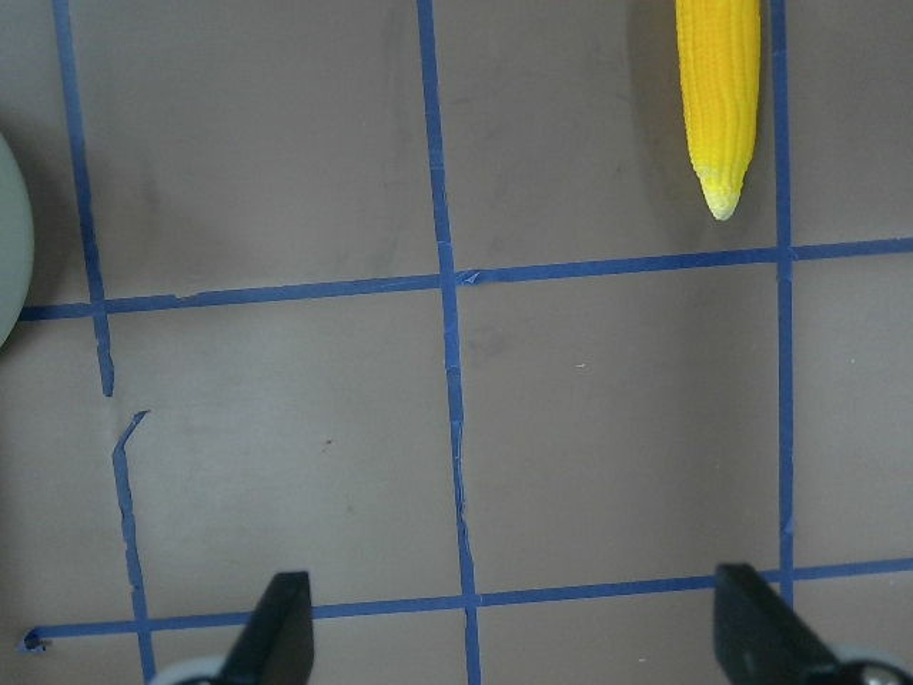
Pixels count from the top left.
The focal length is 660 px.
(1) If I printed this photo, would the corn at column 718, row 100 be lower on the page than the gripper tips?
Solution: No.
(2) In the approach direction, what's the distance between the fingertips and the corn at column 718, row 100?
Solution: 0.27 m.
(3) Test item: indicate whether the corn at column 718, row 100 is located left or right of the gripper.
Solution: Right.
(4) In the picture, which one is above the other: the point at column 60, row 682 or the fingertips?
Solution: The fingertips.
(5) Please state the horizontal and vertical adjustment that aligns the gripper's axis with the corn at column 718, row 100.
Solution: Right 0.15 m, up 0.18 m.
